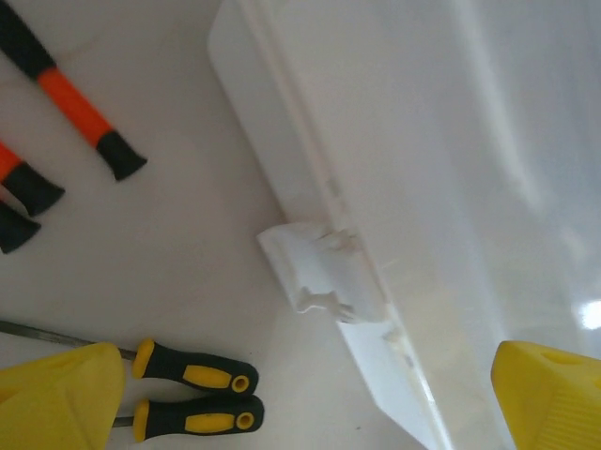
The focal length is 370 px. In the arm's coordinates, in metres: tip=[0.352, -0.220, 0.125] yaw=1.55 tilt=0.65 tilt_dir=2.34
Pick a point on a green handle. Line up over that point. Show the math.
Green handle: at (220, 414)
Where the gripper would land: (209, 295)
Offset right in the picture ≈ 0.000 m
Offset up in the picture ≈ -0.055 m
Picture right, in the arm's axes = (cos(yaw), sin(yaw)) = (cos(1.55), sin(1.55)) = (0.021, 1.000)
Picture up, in the arm's axes = (-sin(yaw), cos(yaw)) = (-1.000, 0.021)
Move = offset right × picture right + offset up × picture up = 0.000 × (0.021, 1.000) + (-0.055) × (-1.000, 0.021) = (0.055, -0.001) m
New position = tip + move = (0.352, -0.220) + (0.055, -0.001) = (0.407, -0.221) m
Length of the move = √(0.055² + (-0.001)²) = 0.055 m
Lined up before moving (within 0.02 m)? 0.055 ≥ 0.02, so no
